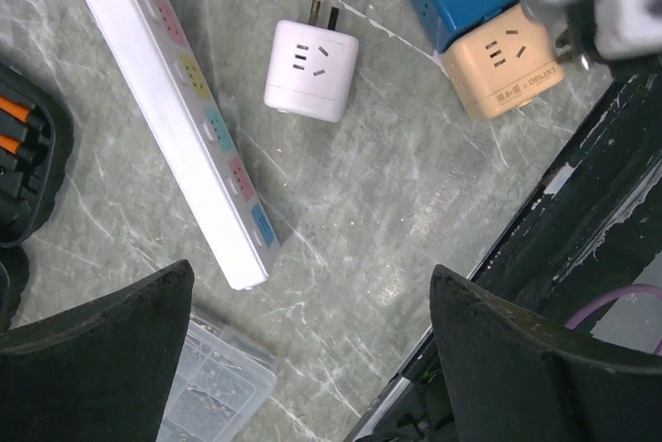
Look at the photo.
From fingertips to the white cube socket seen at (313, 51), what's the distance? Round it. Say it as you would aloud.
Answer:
seventeen centimetres
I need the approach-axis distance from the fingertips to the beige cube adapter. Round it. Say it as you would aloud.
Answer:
sixteen centimetres
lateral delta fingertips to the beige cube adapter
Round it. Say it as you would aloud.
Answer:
twelve centimetres right
